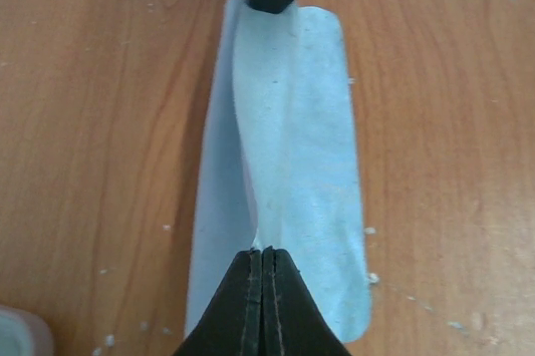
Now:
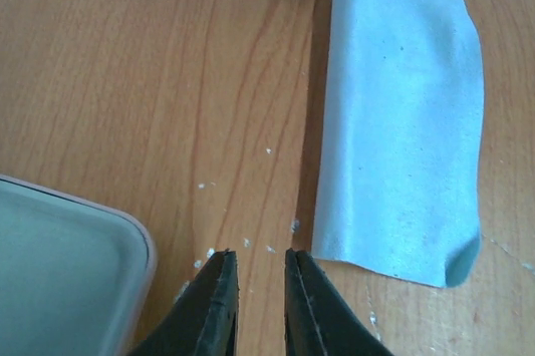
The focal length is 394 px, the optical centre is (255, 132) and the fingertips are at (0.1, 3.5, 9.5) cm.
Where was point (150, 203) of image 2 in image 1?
[55, 294]
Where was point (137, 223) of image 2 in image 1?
[34, 320]
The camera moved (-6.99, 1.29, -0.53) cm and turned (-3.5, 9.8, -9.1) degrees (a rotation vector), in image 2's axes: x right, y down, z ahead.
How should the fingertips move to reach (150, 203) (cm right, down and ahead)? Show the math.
In image 1: (55, 294)
Lens distortion: small
Corrected for the turn = (55, 294) rotated by (3.5, -9.8, 9.1) degrees = (-57, 241)
Shift in x = -57 - 150 = -207 px
Pixels from centre = -57 - 255 = -312 px
Depth = (focal length * move right - pixels from centre * move ahead) / shift = (394 * (-6.99) - (-312) * (-0.53)) / (-207) = (-2754.06 - 165.36) / (-207) = -2919.42 / (-207) = 14.1 cm
Right of the camera = (x - centre x) * depth / focal length = (150 - 255) * 14.1 / 394 = -3.8 cm
Down from the camera = (y - centre y) * depth / focal length = (203 - 132) * 14.1 / 394 = 2.5 cm
Offset = (right, down, depth) - fingertips = (-3.8, 2.5, 14.1) - (0.1, 3.5, 9.5) = (-3.9, -1.0, 4.6) cm
Between the fingers? no
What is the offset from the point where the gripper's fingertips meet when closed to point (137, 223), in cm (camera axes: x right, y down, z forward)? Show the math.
In image 1: (34, 320)
Lens distortion: small
Corrected for the turn = (34, 320) rotated by (3.5, -9.8, 9.1) degrees = (-87, 267)
Shift in x = -87 - 137 = -224 px
Pixels from centre = -87 - 255 = -342 px
Depth = (focal length * move right - pixels from centre * move ahead) / shift = (394 * (-6.99) - (-342) * (-0.53)) / (-224) = (-2754.06 - 181.26) / (-224) = -2935.32 / (-224) = 13.1 cm
Right of the camera = (x - centre x) * depth / focal length = (137 - 255) * 13.1 / 394 = -3.9 cm
Down from the camera = (y - centre y) * depth / focal length = (223 - 132) * 13.1 / 394 = 3.0 cm
Offset = (right, down, depth) - fingertips = (-3.9, 3.0, 13.1) - (0.1, 3.5, 9.5) = (-4.0, -0.5, 3.6) cm
Between the fingers? no
